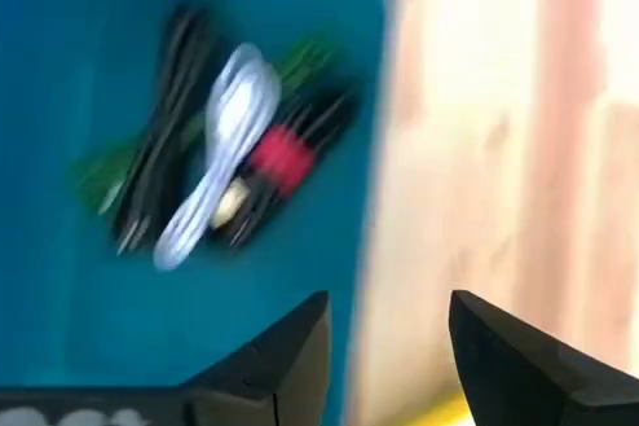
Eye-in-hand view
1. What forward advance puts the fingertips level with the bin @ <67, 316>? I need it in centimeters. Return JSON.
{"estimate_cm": 11.6}
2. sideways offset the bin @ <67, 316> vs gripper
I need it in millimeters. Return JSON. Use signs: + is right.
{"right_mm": -181}
